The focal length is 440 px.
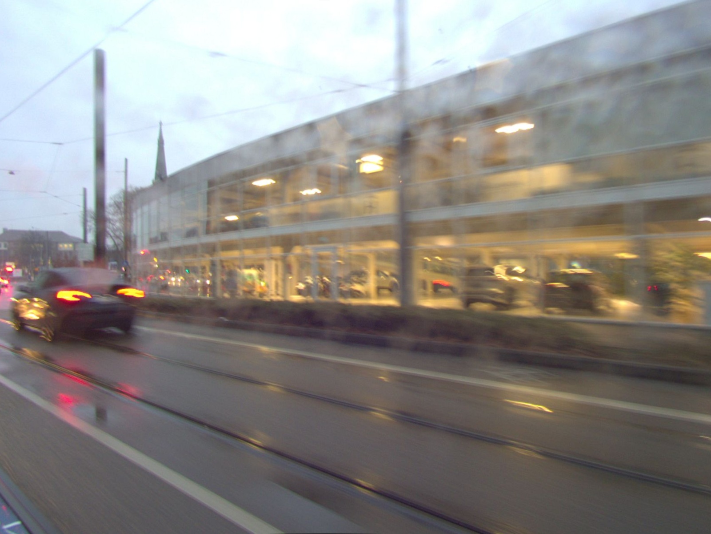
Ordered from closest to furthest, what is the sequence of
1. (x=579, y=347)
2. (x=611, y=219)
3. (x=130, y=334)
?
(x=579, y=347)
(x=130, y=334)
(x=611, y=219)

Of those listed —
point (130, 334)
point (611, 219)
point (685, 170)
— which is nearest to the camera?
point (130, 334)

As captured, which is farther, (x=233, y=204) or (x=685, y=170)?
(x=233, y=204)

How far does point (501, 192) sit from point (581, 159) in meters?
2.03

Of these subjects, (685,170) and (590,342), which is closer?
(590,342)

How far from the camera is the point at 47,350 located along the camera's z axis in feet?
27.9

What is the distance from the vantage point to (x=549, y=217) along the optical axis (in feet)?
41.1

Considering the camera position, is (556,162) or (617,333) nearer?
(617,333)

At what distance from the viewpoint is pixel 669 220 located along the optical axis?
443 inches

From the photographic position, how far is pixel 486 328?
809 centimetres

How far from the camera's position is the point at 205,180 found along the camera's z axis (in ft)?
73.5

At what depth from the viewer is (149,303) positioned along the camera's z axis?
9111mm

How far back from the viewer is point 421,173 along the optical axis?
1560 cm

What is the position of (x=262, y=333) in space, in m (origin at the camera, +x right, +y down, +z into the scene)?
(-2.38, 1.64, 11.20)

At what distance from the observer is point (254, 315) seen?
40.5 feet

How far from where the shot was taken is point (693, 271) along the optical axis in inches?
433

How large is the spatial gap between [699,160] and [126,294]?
1252cm

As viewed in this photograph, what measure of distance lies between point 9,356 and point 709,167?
1463 cm

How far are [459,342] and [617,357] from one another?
2512 mm

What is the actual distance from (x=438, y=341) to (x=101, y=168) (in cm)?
2061

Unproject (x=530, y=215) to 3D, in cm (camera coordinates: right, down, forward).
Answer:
(470, -135, 1230)

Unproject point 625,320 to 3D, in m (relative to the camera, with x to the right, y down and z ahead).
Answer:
(6.31, 1.21, 10.83)

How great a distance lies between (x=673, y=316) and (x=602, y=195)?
10.0 ft
